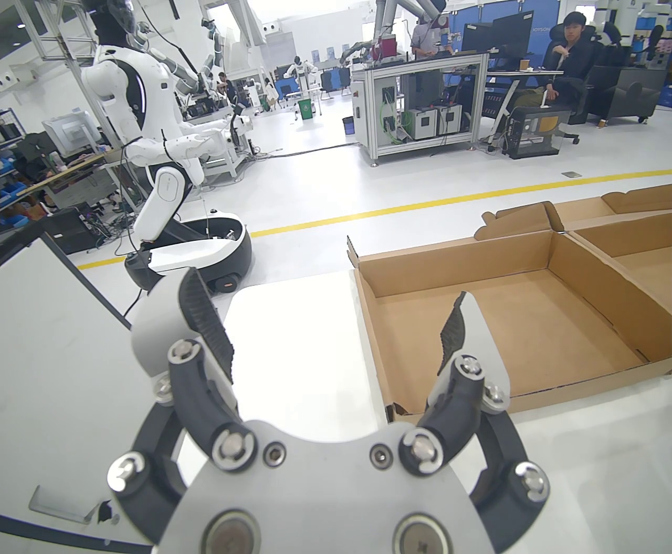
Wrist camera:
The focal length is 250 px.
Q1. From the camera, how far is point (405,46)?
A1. around 116.8 inches

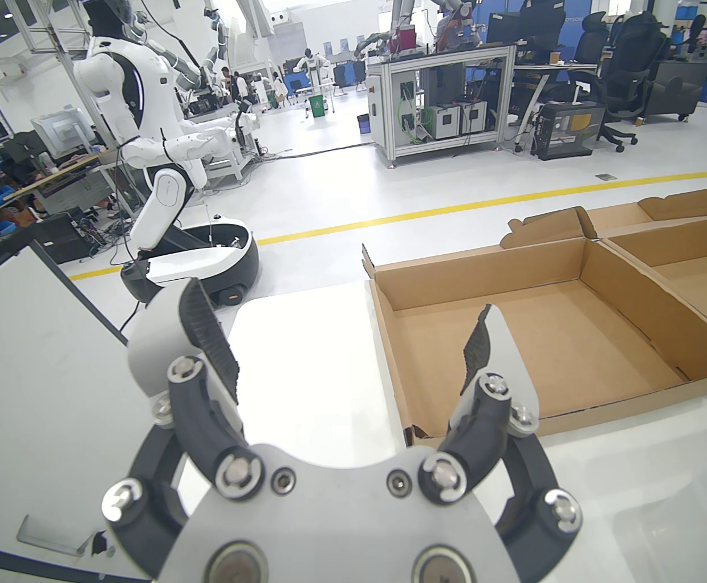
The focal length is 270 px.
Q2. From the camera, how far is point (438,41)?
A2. around 105.4 inches

